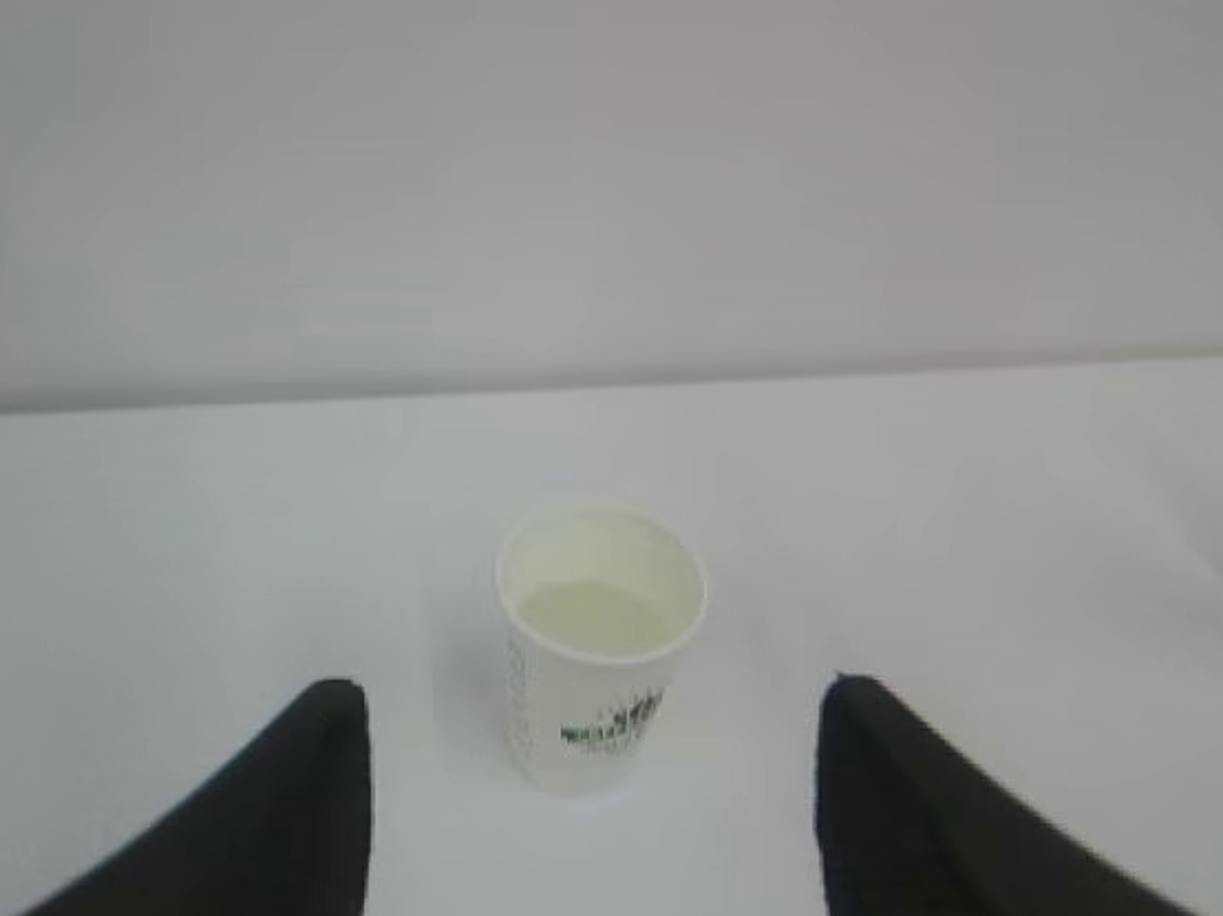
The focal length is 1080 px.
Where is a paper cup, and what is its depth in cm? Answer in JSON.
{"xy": [601, 586], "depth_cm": 46.4}
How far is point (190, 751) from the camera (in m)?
0.476
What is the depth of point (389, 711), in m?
0.503
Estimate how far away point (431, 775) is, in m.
0.481
